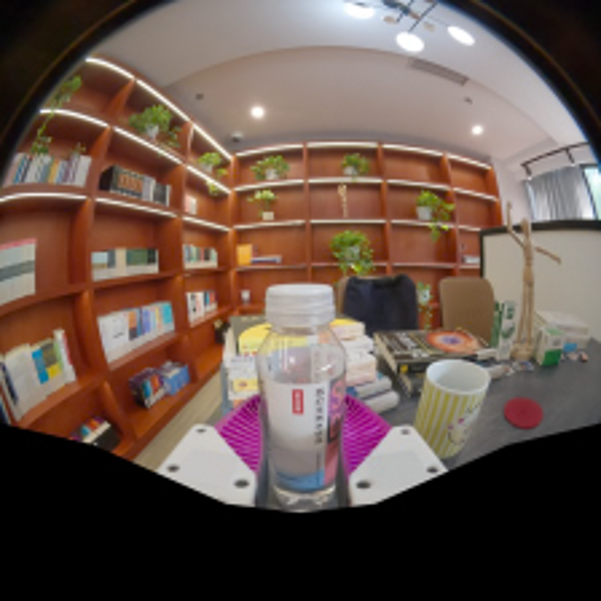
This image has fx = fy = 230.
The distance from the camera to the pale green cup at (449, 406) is 0.172 meters.
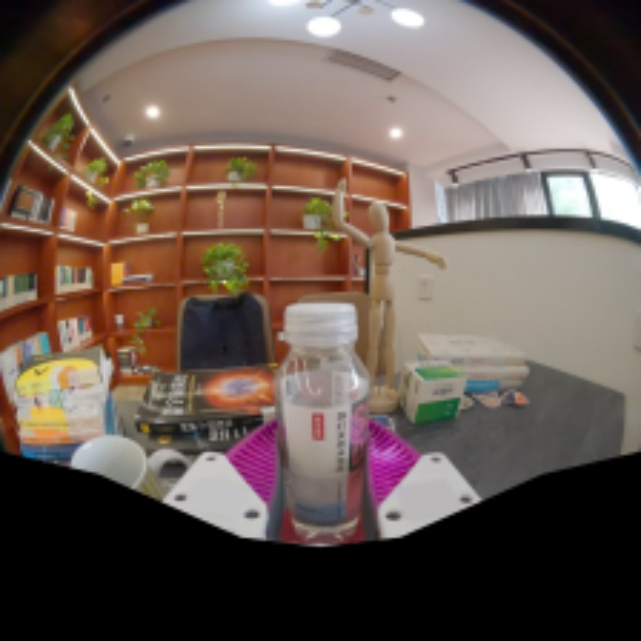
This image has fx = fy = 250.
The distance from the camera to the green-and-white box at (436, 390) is 0.321 meters.
